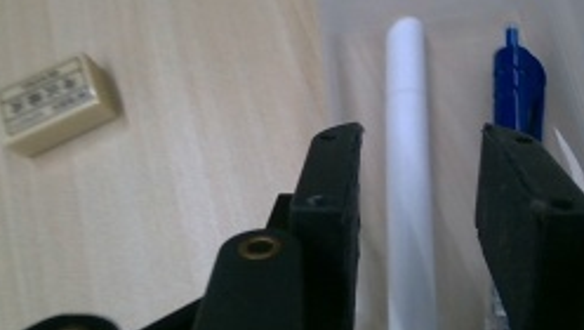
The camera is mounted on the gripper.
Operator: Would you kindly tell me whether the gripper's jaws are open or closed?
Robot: The jaws are open, with a gap between them.
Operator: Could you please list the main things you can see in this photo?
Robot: I can see a small beige block with dark printing, a long white pen-like stick, a blue pen, a pale translucent tray, a wooden surface and black gripper parts.
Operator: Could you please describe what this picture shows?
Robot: It shows a close view past a black gripper of a light wooden surface, with a small printed block on the left and a pale tray holding pen-like items on the right.
Operator: Work out how far the white pen at (410, 199) is from pixel (264, 192).
Robot: 4.7cm
